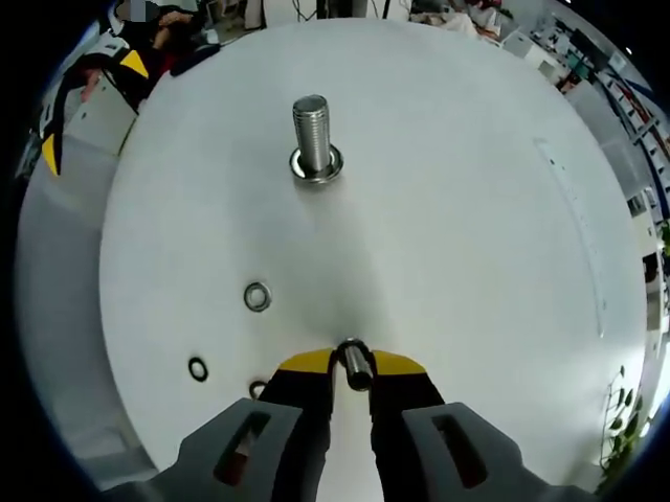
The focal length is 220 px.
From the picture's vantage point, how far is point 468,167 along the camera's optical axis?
16.5cm

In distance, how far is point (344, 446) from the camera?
110 mm

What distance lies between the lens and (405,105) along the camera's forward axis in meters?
0.183

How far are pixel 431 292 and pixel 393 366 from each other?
66 millimetres

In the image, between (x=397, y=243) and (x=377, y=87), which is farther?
(x=377, y=87)

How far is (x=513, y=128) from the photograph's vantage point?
0.190 metres

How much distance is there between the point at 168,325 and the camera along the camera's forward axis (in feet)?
0.410

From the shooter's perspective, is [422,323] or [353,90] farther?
[353,90]

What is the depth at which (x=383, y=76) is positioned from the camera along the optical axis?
0.645ft

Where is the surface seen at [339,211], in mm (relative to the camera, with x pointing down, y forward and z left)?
(-30, 150, 2)

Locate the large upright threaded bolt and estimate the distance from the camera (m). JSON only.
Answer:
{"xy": [314, 131], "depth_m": 0.105}

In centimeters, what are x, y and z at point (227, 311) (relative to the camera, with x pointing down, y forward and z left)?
(3.7, 13.1, 7.7)

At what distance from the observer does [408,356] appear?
5.01 inches

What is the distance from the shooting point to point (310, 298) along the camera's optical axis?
135 mm

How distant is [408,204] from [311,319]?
0.103 meters

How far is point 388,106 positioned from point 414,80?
0.081 m

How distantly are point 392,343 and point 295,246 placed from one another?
88 mm

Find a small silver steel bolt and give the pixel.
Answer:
(355, 359)
